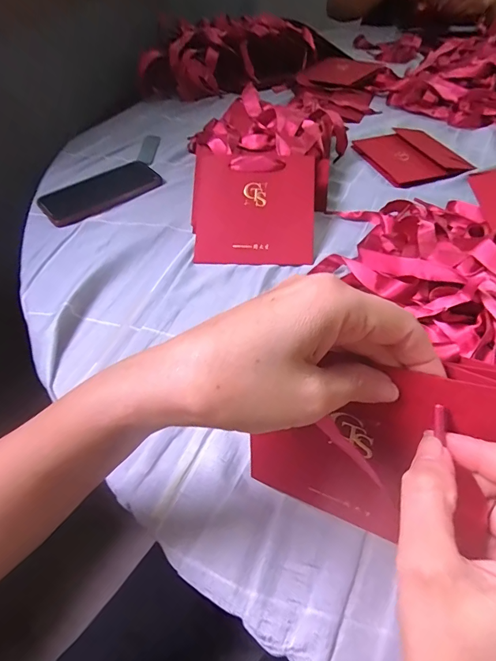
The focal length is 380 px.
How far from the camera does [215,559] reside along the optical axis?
0.841 ft

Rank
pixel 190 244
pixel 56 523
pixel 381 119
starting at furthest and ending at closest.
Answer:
pixel 381 119 > pixel 190 244 > pixel 56 523

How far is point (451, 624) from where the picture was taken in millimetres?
130

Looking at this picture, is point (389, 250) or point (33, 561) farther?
point (33, 561)

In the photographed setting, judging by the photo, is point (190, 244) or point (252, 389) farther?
point (190, 244)

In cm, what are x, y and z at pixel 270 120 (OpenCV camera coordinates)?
(3.1, -28.9, 51.8)

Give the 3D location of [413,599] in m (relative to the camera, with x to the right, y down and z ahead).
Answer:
(0.061, 0.099, 0.138)

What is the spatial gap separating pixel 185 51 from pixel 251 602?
0.82 m

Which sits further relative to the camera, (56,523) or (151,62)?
(151,62)

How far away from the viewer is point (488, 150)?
59.0cm

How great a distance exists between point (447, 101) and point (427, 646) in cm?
79.0

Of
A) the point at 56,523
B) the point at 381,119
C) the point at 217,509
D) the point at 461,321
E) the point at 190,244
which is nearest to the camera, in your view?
the point at 56,523

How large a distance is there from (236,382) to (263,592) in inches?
7.34

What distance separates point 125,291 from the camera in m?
0.42

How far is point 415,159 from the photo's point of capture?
22.15 inches

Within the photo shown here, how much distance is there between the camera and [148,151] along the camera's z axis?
0.62 m

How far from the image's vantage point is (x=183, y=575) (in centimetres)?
25.5

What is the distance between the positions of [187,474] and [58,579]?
2.785 ft

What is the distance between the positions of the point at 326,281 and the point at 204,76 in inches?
27.47

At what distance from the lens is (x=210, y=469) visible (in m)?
0.29

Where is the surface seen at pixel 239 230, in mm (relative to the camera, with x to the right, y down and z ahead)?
(-10, -120, 449)

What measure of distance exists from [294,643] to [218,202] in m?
0.42

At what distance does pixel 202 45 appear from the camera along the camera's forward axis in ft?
2.27
